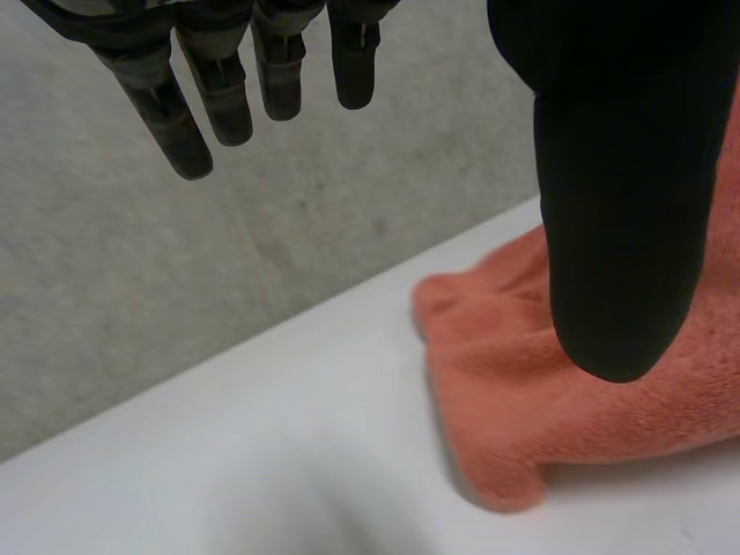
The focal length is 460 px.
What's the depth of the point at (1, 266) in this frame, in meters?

I'd estimate 0.52 meters.

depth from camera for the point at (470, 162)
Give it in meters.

Around 0.83 meters.

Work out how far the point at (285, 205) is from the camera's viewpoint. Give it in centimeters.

I'd say 67 centimeters.

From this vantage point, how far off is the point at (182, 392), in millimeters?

That's 561 millimeters.

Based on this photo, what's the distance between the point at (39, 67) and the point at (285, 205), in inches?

My estimate is 13 inches.

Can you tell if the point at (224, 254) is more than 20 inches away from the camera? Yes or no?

yes

